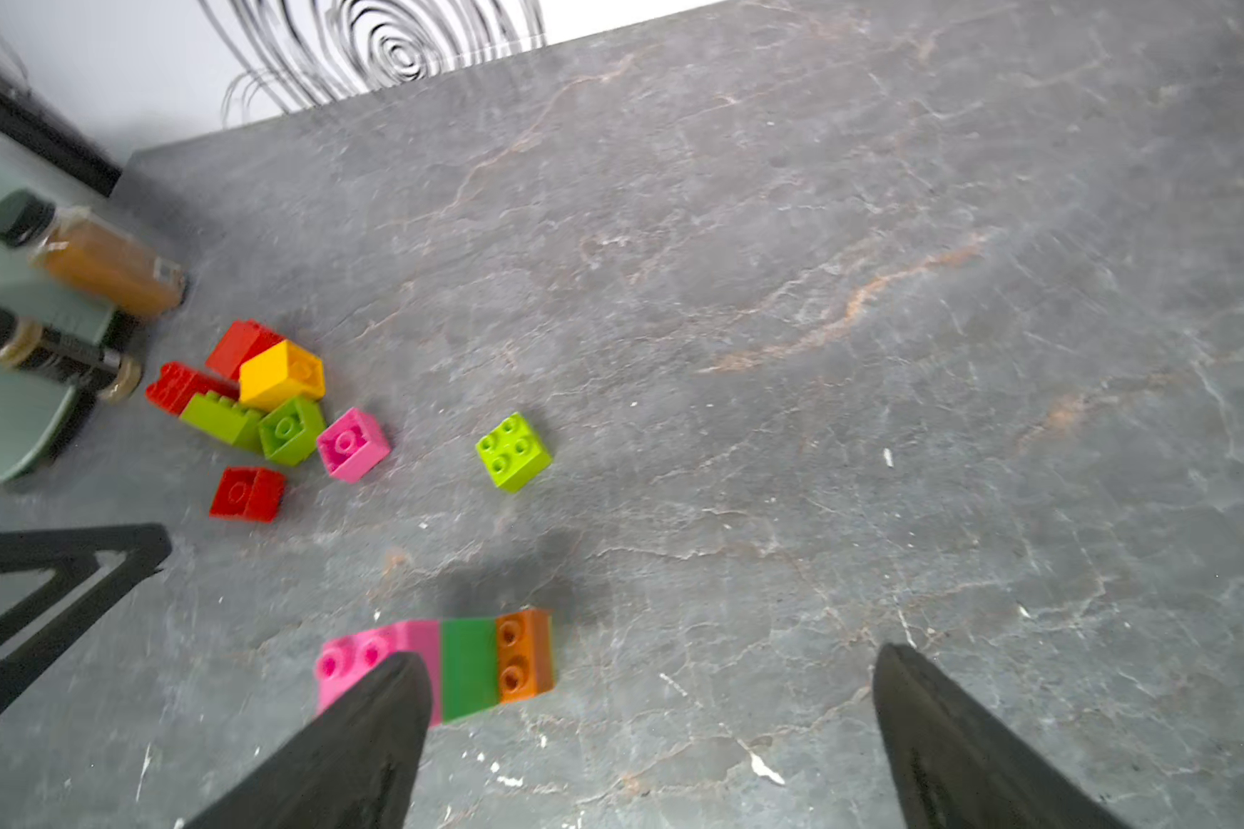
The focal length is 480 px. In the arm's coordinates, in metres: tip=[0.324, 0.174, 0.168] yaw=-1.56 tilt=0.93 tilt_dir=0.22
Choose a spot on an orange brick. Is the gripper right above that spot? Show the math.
Orange brick: pixel (525, 628)
Going straight down, the gripper lands at: (741, 652)
Error right in the image ≈ -0.086 m
Error up in the image ≈ 0.009 m
Image right, in the arm's axes = (cos(yaw), sin(yaw)) = (cos(-1.56), sin(-1.56)) = (0.011, -1.000)
Image up, in the arm's axes = (-sin(yaw), cos(yaw)) = (1.000, 0.011)
Move = error right * image right + error up * image up = -0.086 * (0.011, -1.000) + 0.009 * (1.000, 0.011) = (0.008, 0.086) m
Target = tip + move = (0.324, 0.174) + (0.008, 0.086) = (0.332, 0.260) m
Distance to move = sqrt(0.008^2 + 0.086^2) = 0.086 m
Lined up (within 0.02 m)? 0.086 >= 0.02, so no
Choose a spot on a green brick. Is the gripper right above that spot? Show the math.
Green brick: pixel (468, 634)
Going straight down, the gripper lands at: (741, 652)
Error right in the image ≈ -0.097 m
Error up in the image ≈ 0.006 m
Image right, in the arm's axes = (cos(yaw), sin(yaw)) = (cos(-1.56), sin(-1.56)) = (0.011, -1.000)
Image up, in the arm's axes = (-sin(yaw), cos(yaw)) = (1.000, 0.011)
Move = error right * image right + error up * image up = -0.097 * (0.011, -1.000) + 0.006 * (1.000, 0.011) = (0.005, 0.097) m
Target = tip + move = (0.324, 0.174) + (0.005, 0.097) = (0.329, 0.271) m
Distance to move = sqrt(0.005^2 + 0.097^2) = 0.097 m
Lined up (within 0.02 m)? 0.097 >= 0.02, so no
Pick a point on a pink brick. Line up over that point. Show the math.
Pink brick: pixel (354, 446)
Going straight down, the gripper lands at: (741, 652)
Error right in the image ≈ -0.238 m
Error up in the image ≈ 0.109 m
Image right, in the arm's axes = (cos(yaw), sin(yaw)) = (cos(-1.56), sin(-1.56)) = (0.011, -1.000)
Image up, in the arm's axes = (-sin(yaw), cos(yaw)) = (1.000, 0.011)
Move = error right * image right + error up * image up = -0.238 * (0.011, -1.000) + 0.109 * (1.000, 0.011) = (0.106, 0.239) m
Target = tip + move = (0.324, 0.174) + (0.106, 0.239) = (0.430, 0.413) m
Distance to move = sqrt(0.106^2 + 0.239^2) = 0.261 m
Lined up before moving (within 0.02 m)? 0.261 >= 0.02, so no
